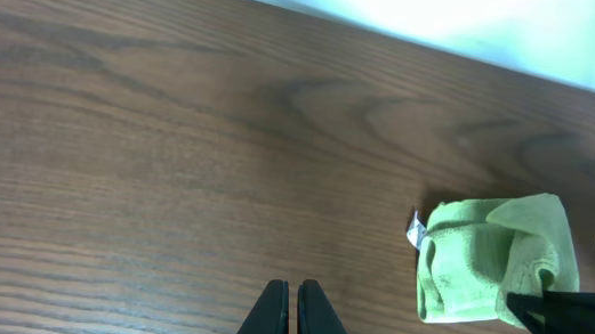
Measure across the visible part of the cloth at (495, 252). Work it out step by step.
Physical size ≈ 11.9 cm
Endpoints: (491, 200), (500, 318)
Size in pixels = √((500 − 491)² + (318 − 200)²) = 118 px
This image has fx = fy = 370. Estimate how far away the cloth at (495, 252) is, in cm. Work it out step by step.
Distance = focal length × physical size / size in pixels = 370 × 11.9 / 118 = 37.3 cm
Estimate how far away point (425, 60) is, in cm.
43.0
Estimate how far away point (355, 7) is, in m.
0.418
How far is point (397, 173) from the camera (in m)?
0.393
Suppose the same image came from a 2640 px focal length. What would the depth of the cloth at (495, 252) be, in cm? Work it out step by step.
Distance = focal length × physical size / size in pixels = 2640 × 11.9 / 118 = 266.2 cm
